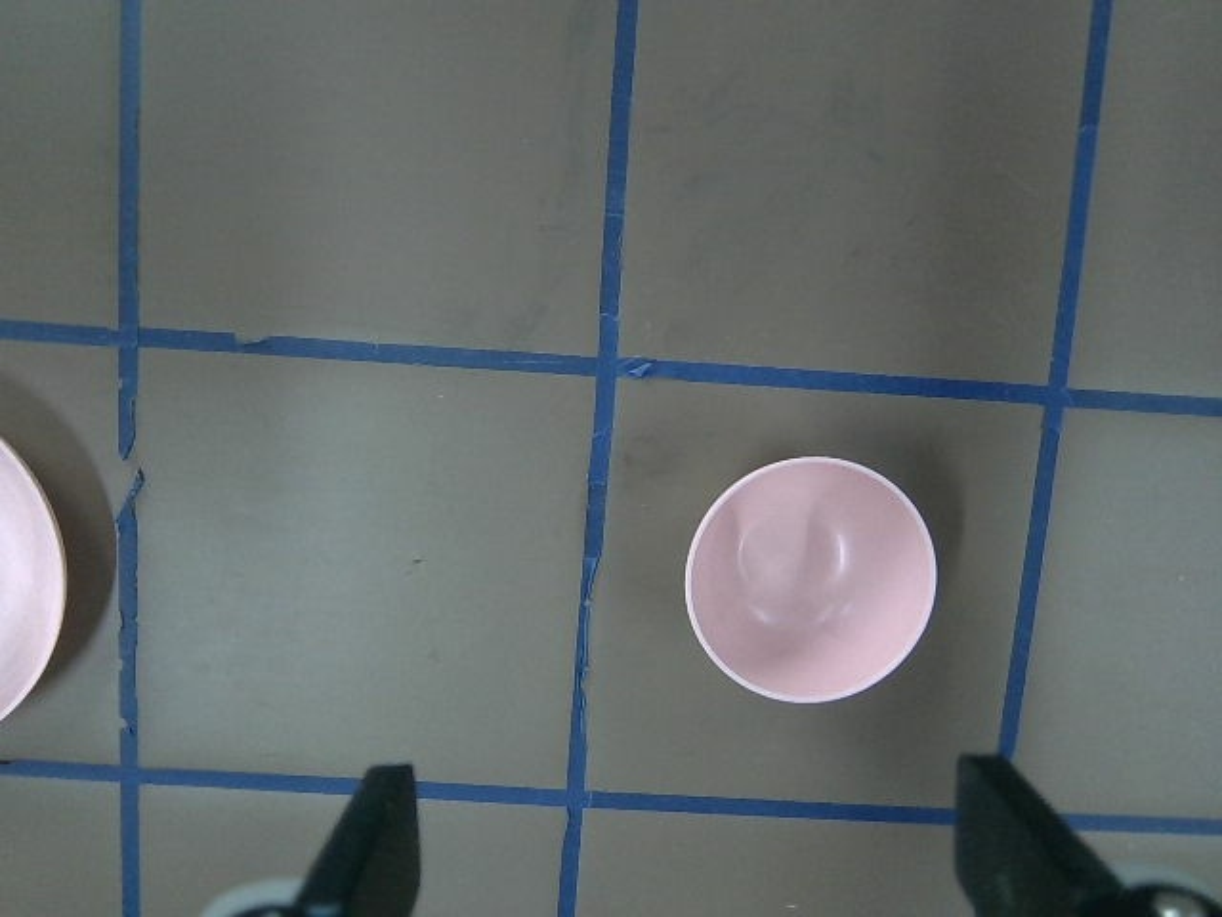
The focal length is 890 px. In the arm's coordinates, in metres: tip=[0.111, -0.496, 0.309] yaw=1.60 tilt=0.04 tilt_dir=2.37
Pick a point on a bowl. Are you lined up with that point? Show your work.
Bowl: at (812, 564)
Going straight down, the gripper lands at: (624, 528)
Gap right in the image ≈ 0.099 m
Gap up in the image ≈ -0.023 m
Image right, in the arm's axes = (cos(yaw), sin(yaw)) = (cos(1.60), sin(1.60)) = (-0.029, 1.000)
Image up, in the arm's axes = (-sin(yaw), cos(yaw)) = (-1.000, -0.029)
Move = gap right × image right + gap up × image up = 0.099 × (-0.029, 1.000) + (-0.023) × (-1.000, -0.029) = (0.020, 0.100) m
Goal = tip + move = (0.111, -0.496) + (0.020, 0.100) = (0.131, -0.396) m
Distance to move = √(0.020² + 0.100²) = 0.102 m
Lined up (within 0.02 m)? 0.102 ≥ 0.02, so no
